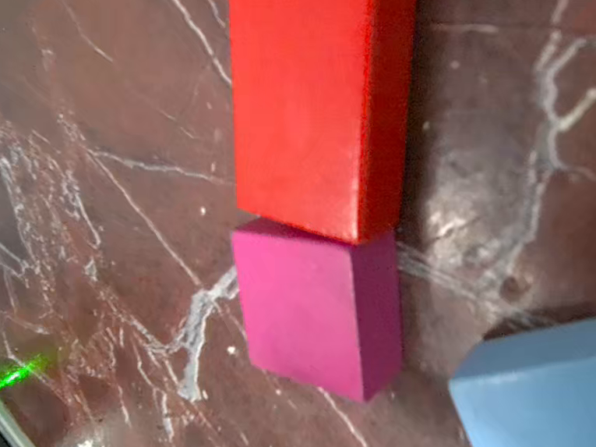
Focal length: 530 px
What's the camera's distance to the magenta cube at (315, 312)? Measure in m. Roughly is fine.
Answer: Around 0.10 metres.
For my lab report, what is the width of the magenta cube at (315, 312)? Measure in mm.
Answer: Around 33 millimetres across.
